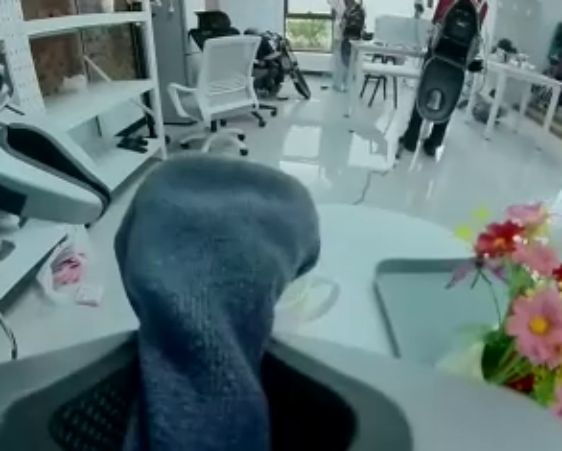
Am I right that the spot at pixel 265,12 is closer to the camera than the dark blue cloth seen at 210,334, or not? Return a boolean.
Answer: false
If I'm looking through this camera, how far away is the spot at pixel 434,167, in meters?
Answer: Along the camera's viewing axis, the spot at pixel 434,167 is 2.133m out.
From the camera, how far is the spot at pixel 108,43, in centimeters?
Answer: Along the camera's viewing axis, the spot at pixel 108,43 is 171.2cm out.
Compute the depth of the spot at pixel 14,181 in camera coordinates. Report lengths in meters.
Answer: The distance between the lens and the spot at pixel 14,181 is 0.121m.
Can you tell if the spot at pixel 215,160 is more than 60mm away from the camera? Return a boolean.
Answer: true
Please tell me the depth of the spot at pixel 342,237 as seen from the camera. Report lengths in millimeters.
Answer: The spot at pixel 342,237 sits 413mm from the camera.
